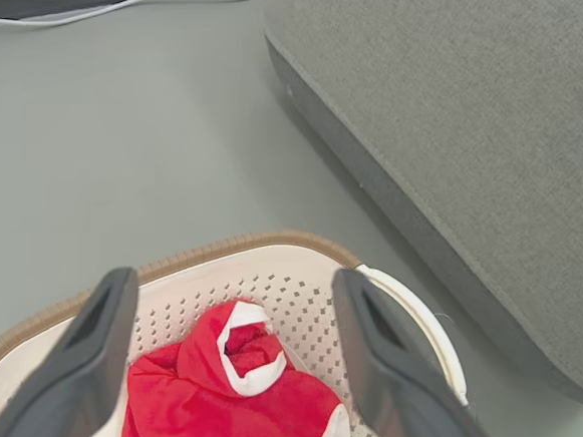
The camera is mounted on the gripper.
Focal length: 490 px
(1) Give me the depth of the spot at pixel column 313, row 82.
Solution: Approximately 51.0 cm.
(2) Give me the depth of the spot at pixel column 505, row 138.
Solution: Approximately 36.7 cm.
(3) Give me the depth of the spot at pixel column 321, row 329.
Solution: Approximately 40.3 cm.
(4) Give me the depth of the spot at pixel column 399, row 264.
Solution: Approximately 54.6 cm.
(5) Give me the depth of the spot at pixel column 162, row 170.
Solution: Approximately 54.0 cm.
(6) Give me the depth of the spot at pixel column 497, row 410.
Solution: Approximately 47.7 cm.
